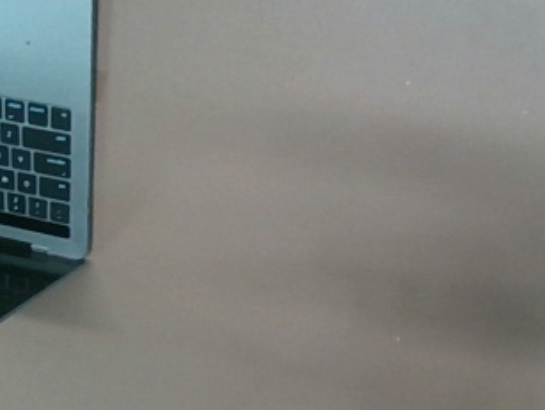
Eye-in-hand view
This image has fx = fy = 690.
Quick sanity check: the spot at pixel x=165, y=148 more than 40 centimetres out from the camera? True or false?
True.
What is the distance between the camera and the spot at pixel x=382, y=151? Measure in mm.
482 millimetres.
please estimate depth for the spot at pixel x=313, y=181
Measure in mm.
502 millimetres.
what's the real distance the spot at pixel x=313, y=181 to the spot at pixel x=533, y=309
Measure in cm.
18.5 centimetres.
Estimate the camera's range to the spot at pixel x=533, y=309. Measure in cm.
48.2 centimetres.
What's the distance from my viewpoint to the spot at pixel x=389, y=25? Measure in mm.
460 millimetres.
